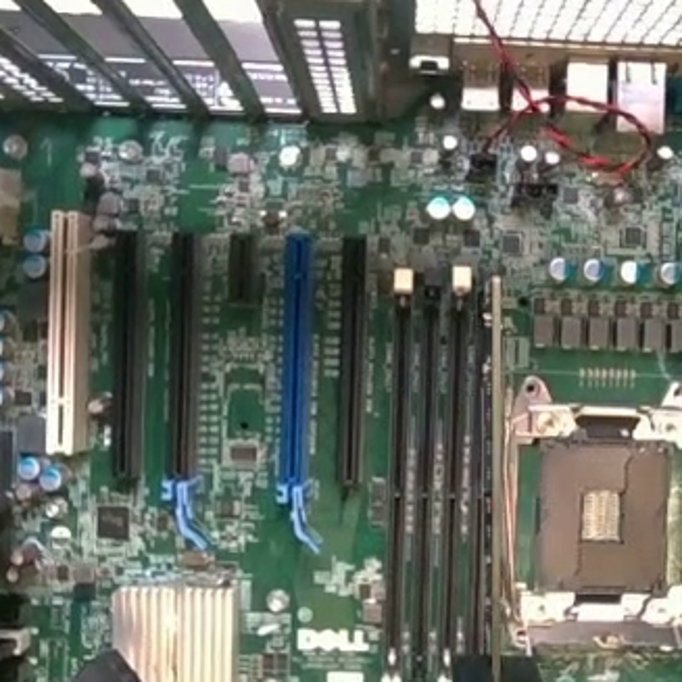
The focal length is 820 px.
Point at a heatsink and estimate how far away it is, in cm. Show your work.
Pixel: (174, 632)
Edge pixels: (113, 645), (236, 645)
Size in the image = 236 - 113 = 123 px
Real size: about 4.4 cm
Distance from the camera = focal length * real size / size in the image = 820 * 4.4 / 123 = 29.3 cm
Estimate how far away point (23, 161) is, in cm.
30.1
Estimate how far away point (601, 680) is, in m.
0.316
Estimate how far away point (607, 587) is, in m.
0.312
